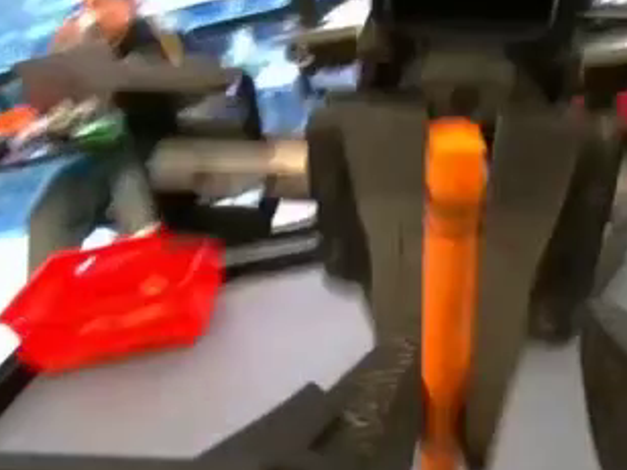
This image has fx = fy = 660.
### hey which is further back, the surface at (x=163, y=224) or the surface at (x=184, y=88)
The surface at (x=163, y=224).

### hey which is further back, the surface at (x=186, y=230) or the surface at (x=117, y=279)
The surface at (x=117, y=279).

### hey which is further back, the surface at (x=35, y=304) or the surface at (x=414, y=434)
The surface at (x=35, y=304).

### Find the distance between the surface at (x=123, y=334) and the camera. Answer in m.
Approx. 0.528 metres.

